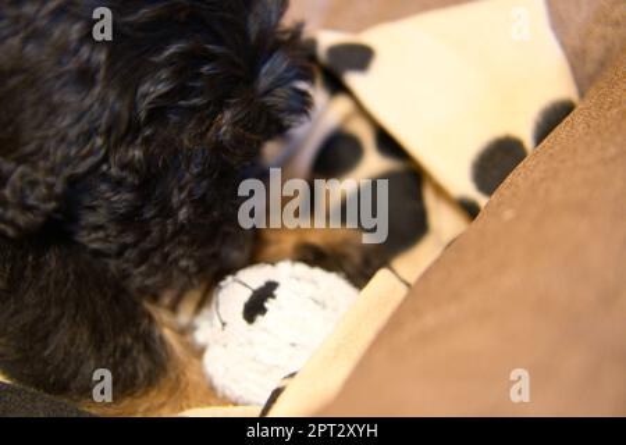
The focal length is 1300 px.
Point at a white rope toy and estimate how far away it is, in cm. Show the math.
Position in the image: (267, 326)
Edges: (207, 377), (331, 273)
Size in pixels = √((331 - 207)² + (377 - 273)²) = 162 px
Actual size ≈ 7.0 cm
Depth = focal length · actual size / size in pixels = 1300 · 7.0 / 162 = 56.2 cm
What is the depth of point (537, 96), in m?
0.611
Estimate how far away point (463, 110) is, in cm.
61.6
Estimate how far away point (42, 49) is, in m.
0.512
